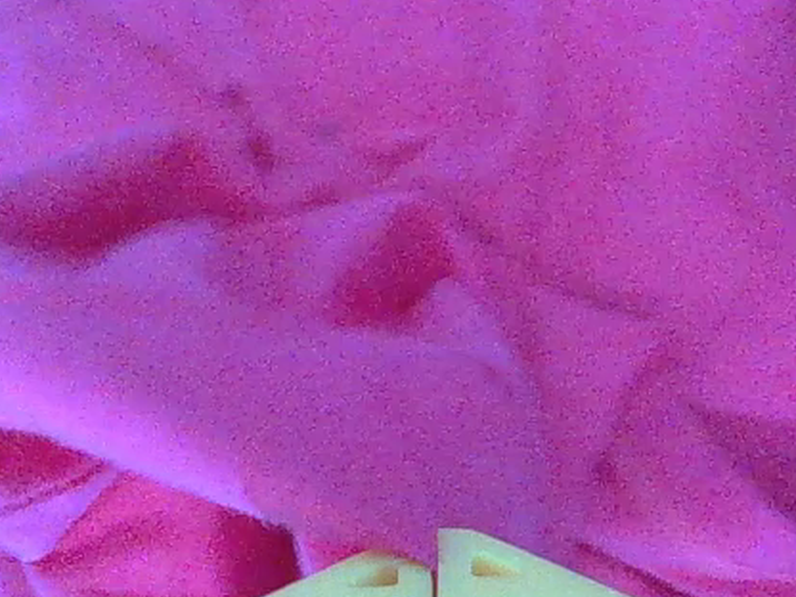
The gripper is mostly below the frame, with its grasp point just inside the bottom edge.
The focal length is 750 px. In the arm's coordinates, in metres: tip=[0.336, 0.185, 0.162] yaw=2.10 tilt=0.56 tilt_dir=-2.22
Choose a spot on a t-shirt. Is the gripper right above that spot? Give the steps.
T-shirt: at (387, 173)
Spot straight below the gripper: (531, 448)
Error right in the image ≈ -0.045 m
Error up in the image ≈ 0.084 m
Image right, in the arm's axes = (cos(yaw), sin(yaw)) = (cos(2.10), sin(2.10)) = (-0.505, 0.863)
Image up, in the arm's axes = (-sin(yaw), cos(yaw)) = (-0.863, -0.505)
Move = error right * image right + error up * image up = -0.045 * (-0.505, 0.863) + 0.084 * (-0.863, -0.505) = (-0.050, -0.081) m
Target = tip + move = (0.336, 0.185) + (-0.050, -0.081) = (0.286, 0.104) m
Distance to move = sqrt((-0.050)^2 + (-0.081)^2) = 0.095 m
Lined up (within 0.02 m)? 0.095 >= 0.02, so no
